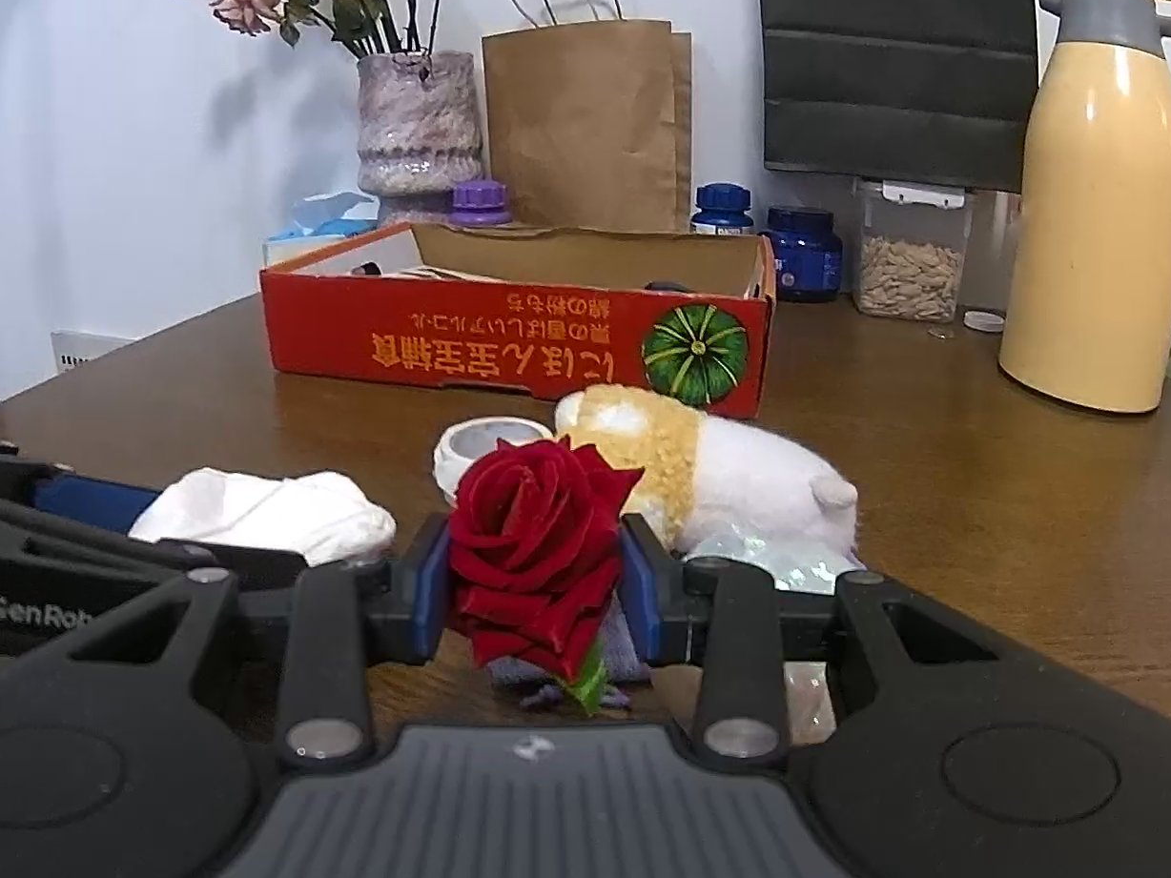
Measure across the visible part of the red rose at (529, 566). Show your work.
Real span ≈ 4.1 cm
Edges: (509, 656), (559, 442)
Span in the image = √((559 - 509)² + (656 - 442)²) = 220 px
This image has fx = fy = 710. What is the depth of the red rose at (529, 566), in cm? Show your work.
Depth = focal length × real span / span in the image = 710 × 4.1 / 220 = 13.2 cm
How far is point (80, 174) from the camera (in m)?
1.020
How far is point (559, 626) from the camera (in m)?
0.118
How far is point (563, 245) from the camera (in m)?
0.616
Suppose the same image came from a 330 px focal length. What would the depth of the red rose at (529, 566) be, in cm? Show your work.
Depth = focal length × real span / span in the image = 330 × 4.1 / 220 = 6.1 cm
